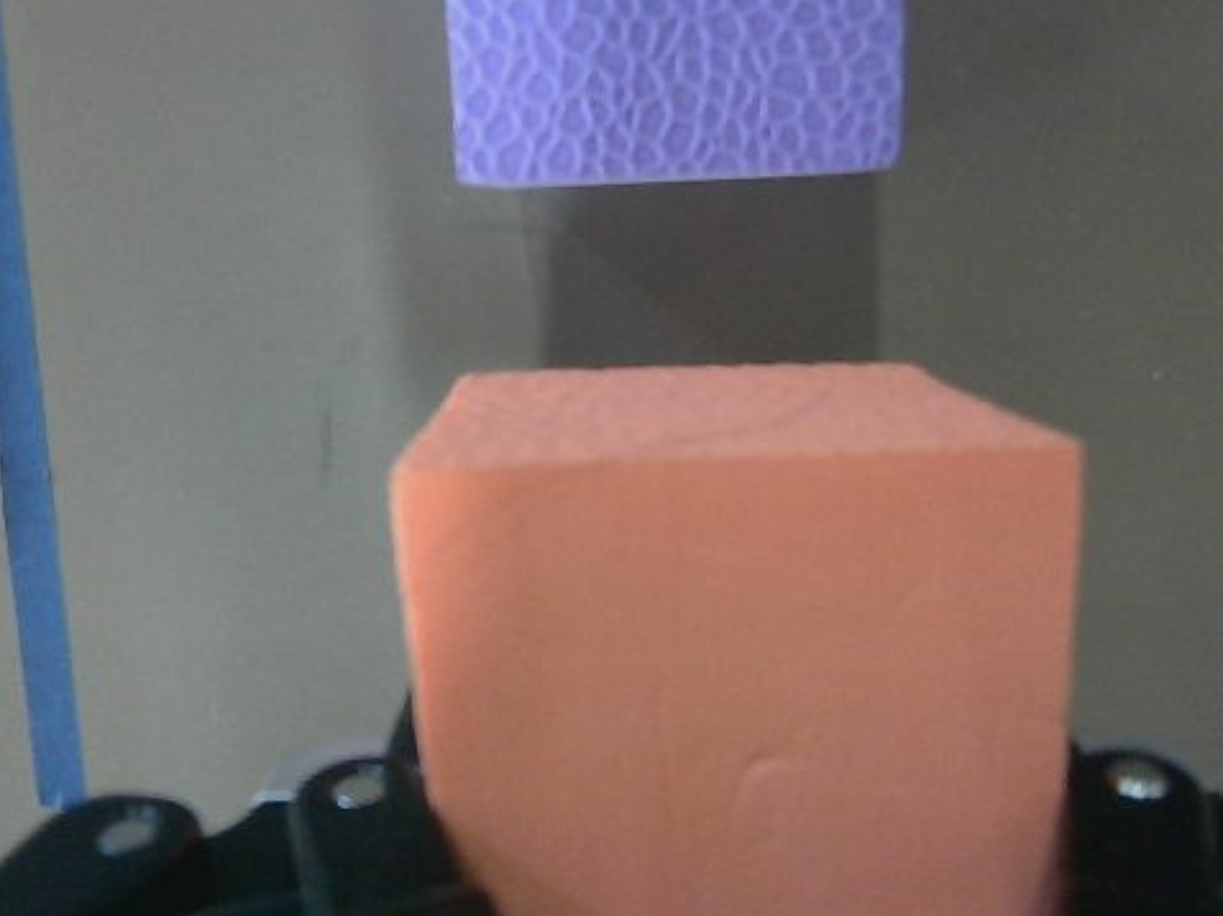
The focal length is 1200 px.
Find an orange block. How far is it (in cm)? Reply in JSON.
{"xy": [738, 617], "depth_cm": 10.1}
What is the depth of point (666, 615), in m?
0.101
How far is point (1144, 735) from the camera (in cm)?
23.4
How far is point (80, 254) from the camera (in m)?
0.222
